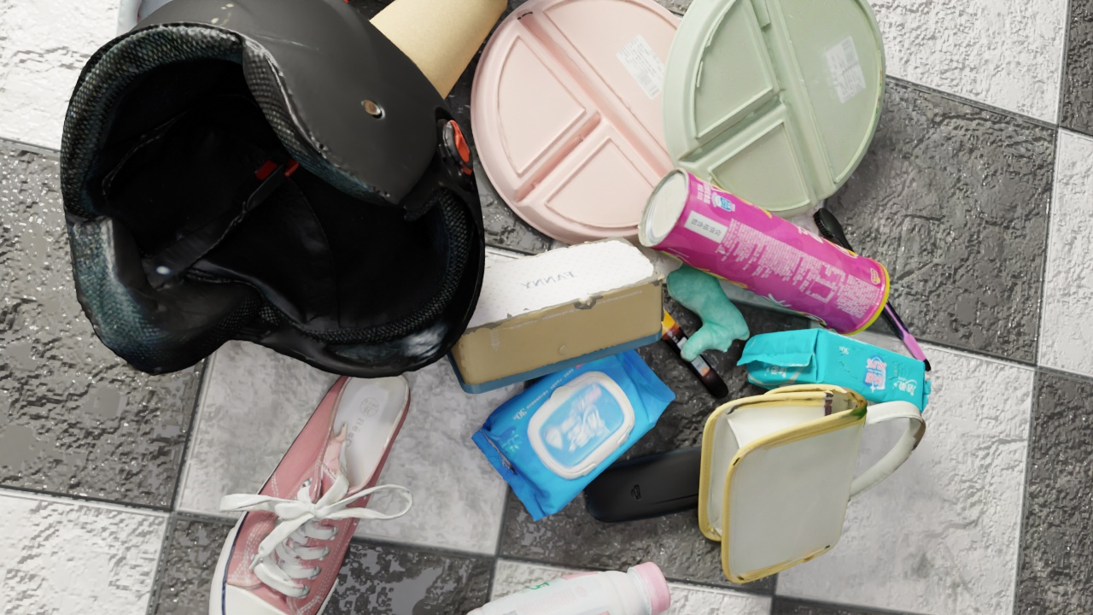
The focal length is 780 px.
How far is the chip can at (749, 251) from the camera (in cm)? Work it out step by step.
Edges: (647, 200), (883, 308)
Physical span across the line of sight ~ 21.9 cm
Span in the image = sqrt((883 - 647)**2 + (308 - 200)**2) = 260 px
Depth = focal length * physical span / span in the image = 780 * 21.9 / 260 = 65.7 cm
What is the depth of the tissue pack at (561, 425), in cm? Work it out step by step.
Edges: (505, 481), (641, 357)
Physical span across the line of sight ~ 15.0 cm
Span in the image = sqrt((641 - 505)**2 + (481 - 357)**2) = 184 px
Depth = focal length * physical span / span in the image = 780 * 15.0 / 184 = 63.6 cm
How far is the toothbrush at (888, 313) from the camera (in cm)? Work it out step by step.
Edges: (815, 211), (930, 365)
Physical span across the line of sight ~ 18.0 cm
Span in the image = sqrt((930 - 815)**2 + (365 - 211)**2) = 192 px
Depth = focal length * physical span / span in the image = 780 * 18.0 / 192 = 73.1 cm
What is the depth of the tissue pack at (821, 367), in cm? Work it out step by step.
Edges: (740, 356), (930, 381)
Physical span across the line of sight ~ 16.1 cm
Span in the image = sqrt((930 - 740)**2 + (381 - 356)**2) = 192 px
Depth = focal length * physical span / span in the image = 780 * 16.1 / 192 = 65.4 cm
